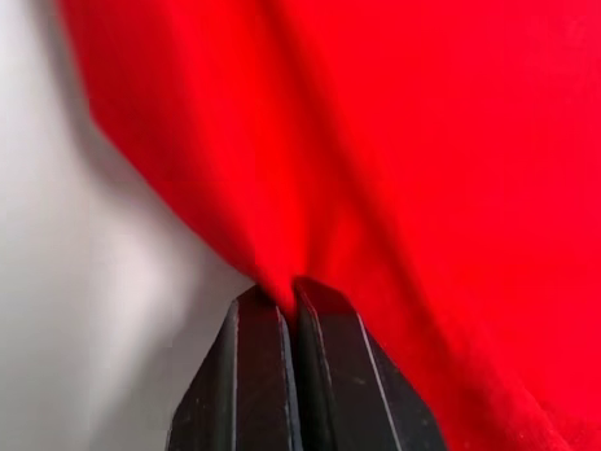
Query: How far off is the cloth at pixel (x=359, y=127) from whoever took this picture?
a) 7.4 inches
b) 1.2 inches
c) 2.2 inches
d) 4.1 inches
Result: d)
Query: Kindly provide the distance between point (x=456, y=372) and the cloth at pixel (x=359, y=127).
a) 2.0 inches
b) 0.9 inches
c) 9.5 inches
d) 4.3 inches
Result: a)
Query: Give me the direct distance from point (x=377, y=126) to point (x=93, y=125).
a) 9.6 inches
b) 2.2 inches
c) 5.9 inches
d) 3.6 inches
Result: b)
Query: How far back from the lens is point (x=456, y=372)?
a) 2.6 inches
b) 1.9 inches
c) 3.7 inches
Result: c)
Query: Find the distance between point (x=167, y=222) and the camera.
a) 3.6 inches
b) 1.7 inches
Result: a)
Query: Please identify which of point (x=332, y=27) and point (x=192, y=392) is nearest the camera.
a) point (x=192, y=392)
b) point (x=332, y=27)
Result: a)
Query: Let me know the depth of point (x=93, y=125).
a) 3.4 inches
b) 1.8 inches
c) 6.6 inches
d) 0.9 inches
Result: a)
